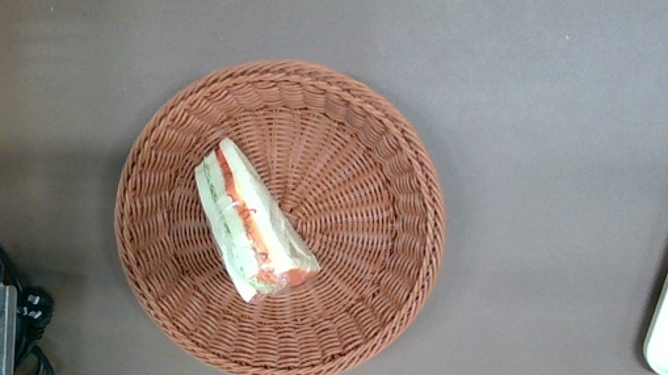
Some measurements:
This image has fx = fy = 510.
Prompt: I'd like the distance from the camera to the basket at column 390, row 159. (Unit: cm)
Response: 45.5 cm

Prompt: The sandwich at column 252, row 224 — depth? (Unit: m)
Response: 0.405 m

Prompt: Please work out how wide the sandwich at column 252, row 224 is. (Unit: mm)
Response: 60 mm

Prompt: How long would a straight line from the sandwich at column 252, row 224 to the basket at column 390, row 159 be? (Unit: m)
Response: 0.143 m

